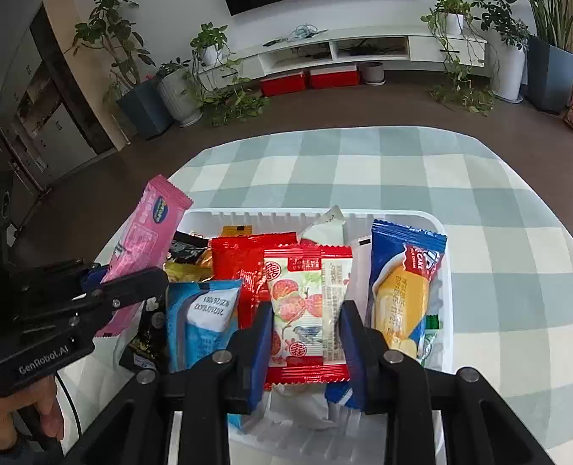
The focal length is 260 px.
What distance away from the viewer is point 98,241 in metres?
1.391

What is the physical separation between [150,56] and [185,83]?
0.552 metres

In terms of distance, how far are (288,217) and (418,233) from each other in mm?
117

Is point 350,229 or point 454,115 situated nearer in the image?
point 350,229

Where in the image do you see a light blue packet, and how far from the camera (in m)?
(198, 321), 0.146 m

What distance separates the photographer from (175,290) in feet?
0.556

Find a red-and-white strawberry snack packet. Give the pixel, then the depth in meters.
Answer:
(307, 300), 0.120 meters

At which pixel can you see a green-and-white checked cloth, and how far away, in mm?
[390, 170], 281 mm

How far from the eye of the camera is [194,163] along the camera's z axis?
444mm

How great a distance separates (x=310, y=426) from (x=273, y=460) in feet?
0.166

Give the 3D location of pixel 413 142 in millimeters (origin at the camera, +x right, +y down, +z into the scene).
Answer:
(163, -119, 295)

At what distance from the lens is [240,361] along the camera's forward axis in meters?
0.076

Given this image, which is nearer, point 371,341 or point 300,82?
point 371,341

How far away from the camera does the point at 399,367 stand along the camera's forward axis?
0.218 ft

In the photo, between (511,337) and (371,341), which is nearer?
(371,341)

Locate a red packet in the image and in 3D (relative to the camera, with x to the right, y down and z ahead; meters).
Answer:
(237, 263), at (-0.038, 0.024, 0.197)

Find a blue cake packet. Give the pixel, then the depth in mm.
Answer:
[407,284], 143 mm

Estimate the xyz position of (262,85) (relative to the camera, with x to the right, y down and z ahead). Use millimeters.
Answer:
(-193, -1092, 1704)

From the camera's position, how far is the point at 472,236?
0.653 feet

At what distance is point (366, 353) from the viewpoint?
3.04 inches

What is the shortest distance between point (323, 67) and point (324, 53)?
6.03 inches

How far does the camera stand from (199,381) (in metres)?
0.064
